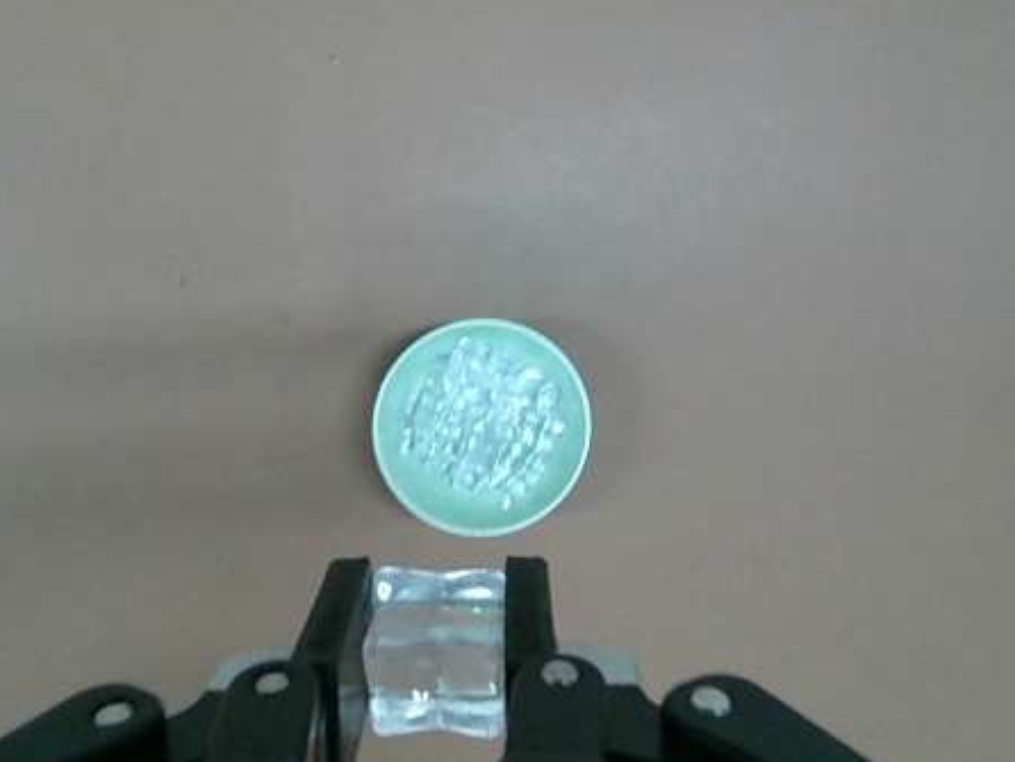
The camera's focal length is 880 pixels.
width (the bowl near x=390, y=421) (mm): 137
